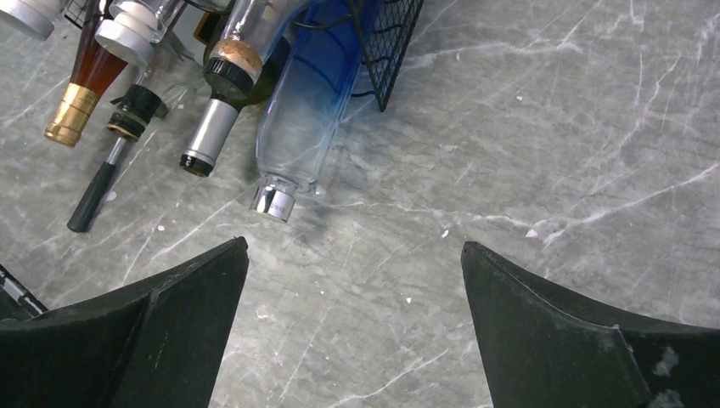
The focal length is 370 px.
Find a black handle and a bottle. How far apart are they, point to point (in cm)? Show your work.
Black handle: pixel (81, 220), depth ≈ 39.2 cm
Bottle: pixel (308, 101), depth ≈ 31.8 cm
Offset across the image ≈ 27.8 cm
Depth offset = 39.2 − 31.8 = 7.4 cm
Distance = √(offset across the image² + depth offset²) = √(27.8² + 7.4²) = 28.8 cm
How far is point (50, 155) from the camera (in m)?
0.44
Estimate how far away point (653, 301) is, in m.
0.29
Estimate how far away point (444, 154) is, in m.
0.36
